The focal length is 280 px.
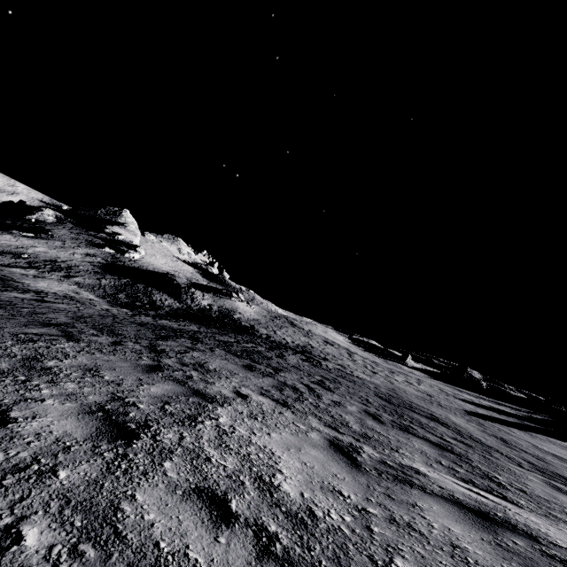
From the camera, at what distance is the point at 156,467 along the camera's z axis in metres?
2.29

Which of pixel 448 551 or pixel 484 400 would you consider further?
pixel 484 400

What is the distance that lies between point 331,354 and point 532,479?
68.4ft

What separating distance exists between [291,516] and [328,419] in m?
4.35

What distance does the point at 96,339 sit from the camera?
7.47 meters

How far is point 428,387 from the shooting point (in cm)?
2447

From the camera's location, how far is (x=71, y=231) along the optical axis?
55688 millimetres

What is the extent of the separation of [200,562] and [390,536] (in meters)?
1.65

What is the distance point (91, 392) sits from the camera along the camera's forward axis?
370cm

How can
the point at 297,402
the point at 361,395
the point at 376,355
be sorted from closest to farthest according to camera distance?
the point at 297,402 → the point at 361,395 → the point at 376,355

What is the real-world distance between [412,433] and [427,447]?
0.95 m

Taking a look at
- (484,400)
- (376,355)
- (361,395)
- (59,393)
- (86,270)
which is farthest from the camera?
(376,355)

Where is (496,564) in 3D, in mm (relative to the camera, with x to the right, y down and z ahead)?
(1675, 2211, 2229)

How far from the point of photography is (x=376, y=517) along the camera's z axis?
2.58 meters

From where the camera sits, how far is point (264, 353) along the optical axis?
1491 centimetres

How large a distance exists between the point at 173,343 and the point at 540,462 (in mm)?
12587

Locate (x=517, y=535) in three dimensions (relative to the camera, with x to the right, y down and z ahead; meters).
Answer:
(2.35, 2.52, 2.84)

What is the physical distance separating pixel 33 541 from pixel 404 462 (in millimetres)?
4977

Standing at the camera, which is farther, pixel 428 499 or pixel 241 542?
pixel 428 499

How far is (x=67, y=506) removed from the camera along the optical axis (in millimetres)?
1644

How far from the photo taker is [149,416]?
334 cm

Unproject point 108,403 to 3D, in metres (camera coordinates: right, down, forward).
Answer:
(-2.12, 1.46, 3.44)

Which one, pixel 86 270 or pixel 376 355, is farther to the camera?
pixel 376 355
